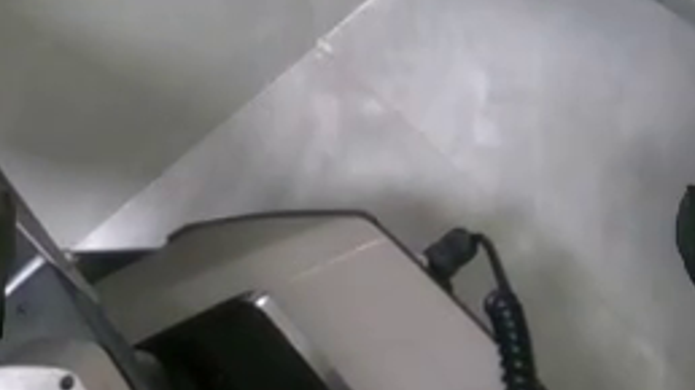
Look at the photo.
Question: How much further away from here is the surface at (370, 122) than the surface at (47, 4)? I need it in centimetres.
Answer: 21.5 cm

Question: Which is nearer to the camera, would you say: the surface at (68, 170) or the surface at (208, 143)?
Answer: the surface at (68, 170)

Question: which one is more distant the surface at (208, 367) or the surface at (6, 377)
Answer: the surface at (208, 367)

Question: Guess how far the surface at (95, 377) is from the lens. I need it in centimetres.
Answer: 37.6 cm

